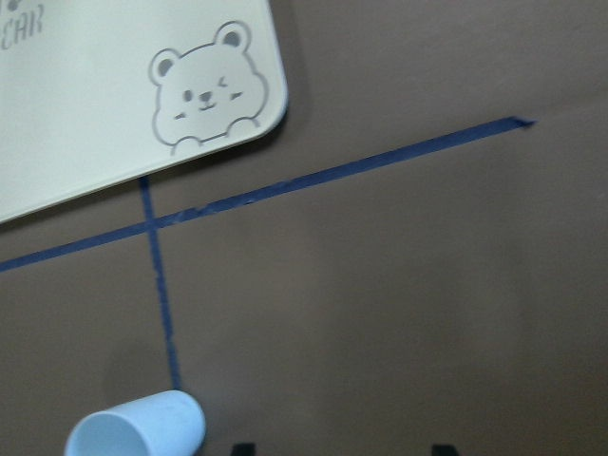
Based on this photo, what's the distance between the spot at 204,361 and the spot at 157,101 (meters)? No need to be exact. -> 0.24
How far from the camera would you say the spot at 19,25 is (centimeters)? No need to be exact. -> 46
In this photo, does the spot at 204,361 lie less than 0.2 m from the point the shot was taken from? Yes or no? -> No
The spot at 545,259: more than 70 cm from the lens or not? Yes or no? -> No
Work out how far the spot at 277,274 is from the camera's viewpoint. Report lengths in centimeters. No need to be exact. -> 36
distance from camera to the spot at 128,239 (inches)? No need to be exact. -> 16
